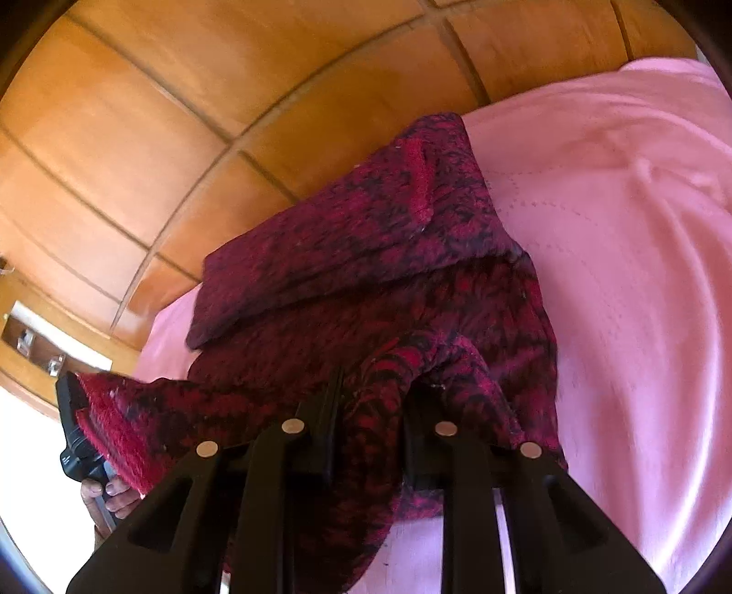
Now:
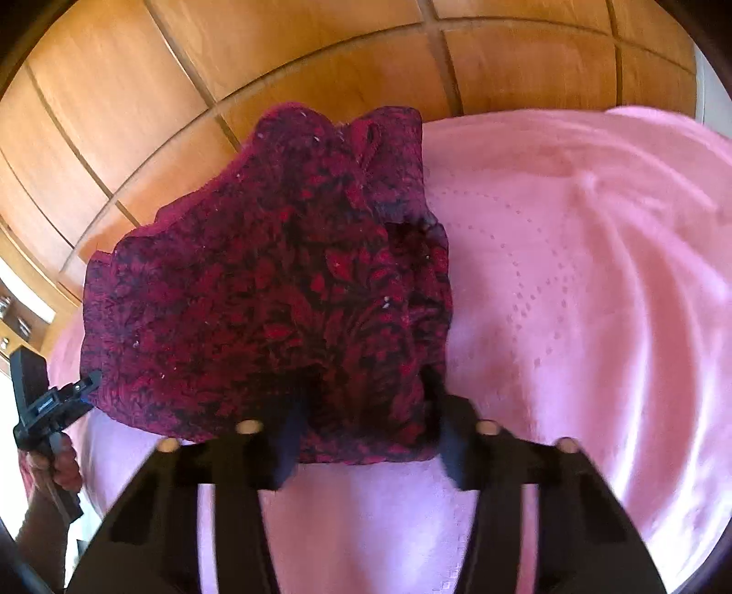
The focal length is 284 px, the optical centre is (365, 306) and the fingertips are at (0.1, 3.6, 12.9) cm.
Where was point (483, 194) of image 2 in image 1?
[550, 203]
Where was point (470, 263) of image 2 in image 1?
[557, 287]
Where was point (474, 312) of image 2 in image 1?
[571, 339]
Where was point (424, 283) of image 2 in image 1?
[526, 324]
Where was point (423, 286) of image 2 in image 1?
[526, 328]
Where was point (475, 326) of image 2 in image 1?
[575, 354]
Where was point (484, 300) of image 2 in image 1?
[578, 325]
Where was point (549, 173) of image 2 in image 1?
[603, 165]
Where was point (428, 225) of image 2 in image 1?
[515, 256]
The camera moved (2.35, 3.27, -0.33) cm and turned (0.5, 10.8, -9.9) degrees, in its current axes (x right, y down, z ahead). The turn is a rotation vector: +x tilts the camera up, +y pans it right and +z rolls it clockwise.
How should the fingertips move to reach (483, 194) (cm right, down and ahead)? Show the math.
Match in image 1: (550, 203)
Lens distortion: noticeable, but triangulation still works here
Corrected for the turn = (550, 203) rotated by (-0.5, -10.8, 9.9) degrees = (494, 241)
Shift in y = 241 - 194 = 47 px
Pixels from centre = 241 - 306 = -65 px
Depth = (focal length * move down - pixels from centre * move ahead) / shift = (284 * 3.27 - (-65) * (-0.33)) / 47 = (928.68 - 21.45) / 47 = 907.23 / 47 = 19.3 cm
Right of the camera: about 9.1 cm
Down from the camera: about -8.6 cm
From the fingertips = (right, down, depth) - fingertips = (9.1, -8.6, 19.3) - (0.1, 3.6, 12.9) = (9.0, -12.2, 6.4) cm
Between the fingers? no
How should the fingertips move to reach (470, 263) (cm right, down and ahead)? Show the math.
Match in image 1: (557, 287)
Lens distortion: noticeable, but triangulation still works here
Corrected for the turn = (557, 287) rotated by (-0.5, -10.8, 9.9) degrees = (487, 317)
Shift in y = 317 - 263 = 54 px
Pixels from centre = 317 - 306 = 11 px
Depth = (focal length * move down - pixels from centre * move ahead) / shift = (284 * 3.27 - 11 * (-0.33)) / 54 = (928.68 - (-3.63)) / 54 = 932.31 / 54 = 17.3 cm
Right of the camera: about 6.8 cm
Down from the camera: about -2.7 cm
From the fingertips = (right, down, depth) - fingertips = (6.8, -2.7, 17.3) - (0.1, 3.6, 12.9) = (6.7, -6.3, 4.4) cm
Between the fingers? no
